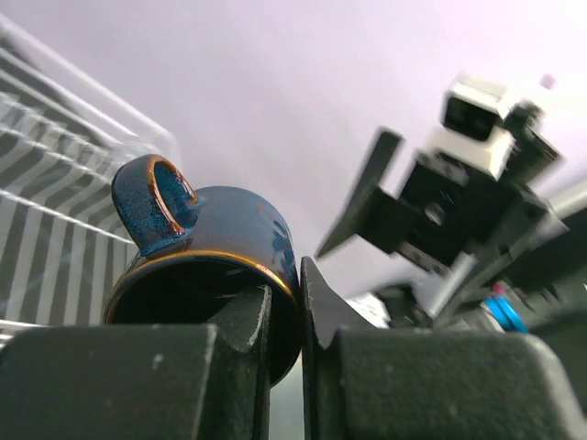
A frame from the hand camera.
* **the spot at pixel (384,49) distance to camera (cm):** 61.6
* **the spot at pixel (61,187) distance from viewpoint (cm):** 53.0
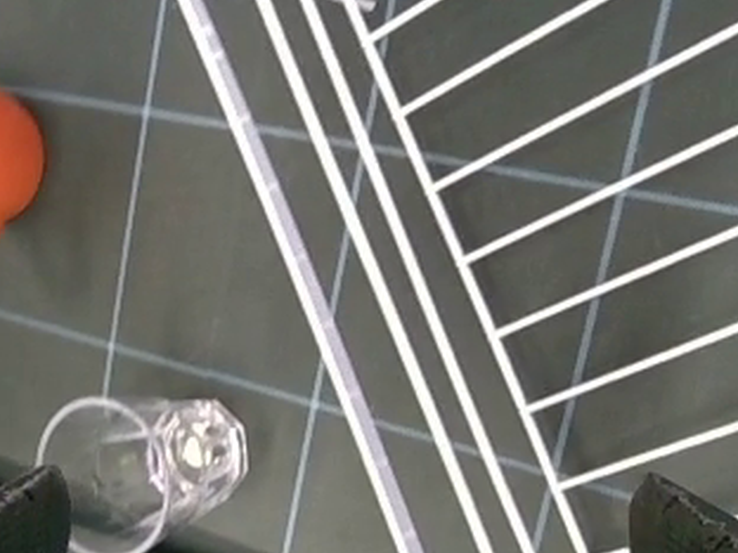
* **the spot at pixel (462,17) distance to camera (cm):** 36.3
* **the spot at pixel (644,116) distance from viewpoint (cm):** 33.6
